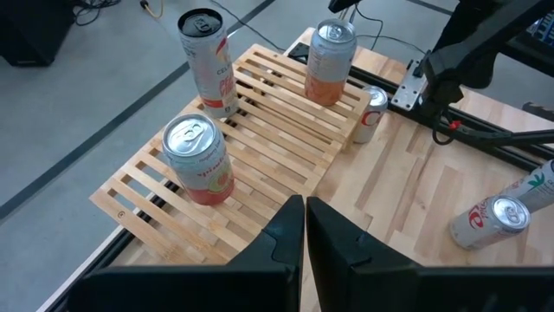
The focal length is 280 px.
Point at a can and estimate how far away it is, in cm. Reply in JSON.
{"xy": [497, 219], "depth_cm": 42.3}
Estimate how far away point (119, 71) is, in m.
1.947
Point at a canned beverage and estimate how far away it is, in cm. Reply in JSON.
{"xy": [202, 30], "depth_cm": 32.8}
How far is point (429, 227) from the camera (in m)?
0.538
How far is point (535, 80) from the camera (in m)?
1.983
